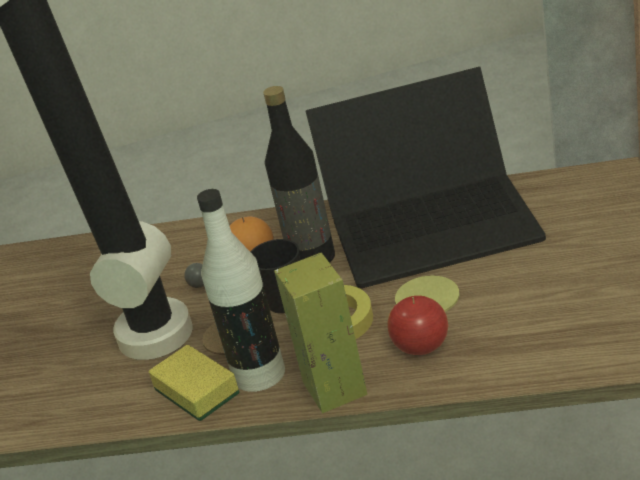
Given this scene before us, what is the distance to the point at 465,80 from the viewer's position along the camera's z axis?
6.203 ft

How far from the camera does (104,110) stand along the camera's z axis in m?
3.86

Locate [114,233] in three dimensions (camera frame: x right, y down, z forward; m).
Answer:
(-0.287, -0.009, 1.585)

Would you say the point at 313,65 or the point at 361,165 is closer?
the point at 361,165

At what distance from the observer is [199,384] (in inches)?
61.19

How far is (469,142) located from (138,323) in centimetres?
63.2

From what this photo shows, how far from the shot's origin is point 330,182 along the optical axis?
1.89 metres

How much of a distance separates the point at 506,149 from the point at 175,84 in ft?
3.85

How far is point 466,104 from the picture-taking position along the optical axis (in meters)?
1.89

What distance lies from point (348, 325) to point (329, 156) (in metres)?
0.49

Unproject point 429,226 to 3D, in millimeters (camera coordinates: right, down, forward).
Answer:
(175, -22, 1812)

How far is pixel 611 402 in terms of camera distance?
2468 mm

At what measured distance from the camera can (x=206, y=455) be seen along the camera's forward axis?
2.57m

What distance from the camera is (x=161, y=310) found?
1.67 m

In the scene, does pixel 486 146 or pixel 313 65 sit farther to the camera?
pixel 313 65

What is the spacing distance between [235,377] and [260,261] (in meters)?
0.21

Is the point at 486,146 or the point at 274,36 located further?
the point at 274,36

